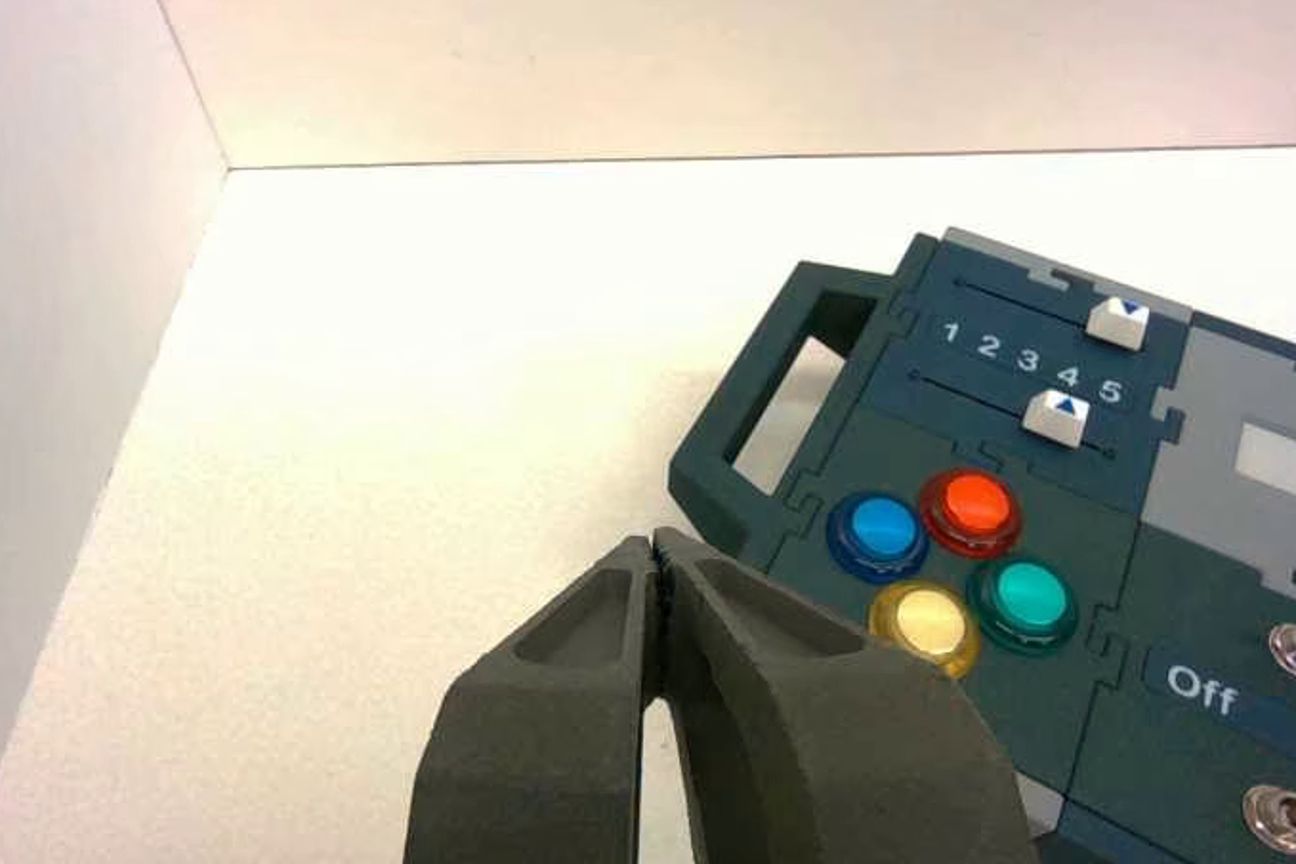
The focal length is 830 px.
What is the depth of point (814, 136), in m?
0.511
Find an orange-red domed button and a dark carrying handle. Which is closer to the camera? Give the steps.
Orange-red domed button: at (966, 502), depth ≈ 27.2 cm
Dark carrying handle: at (827, 298), depth ≈ 34.2 cm
Depths: 27.2 < 34.2
Answer: orange-red domed button
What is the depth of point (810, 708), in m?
0.078
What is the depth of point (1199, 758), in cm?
23.2
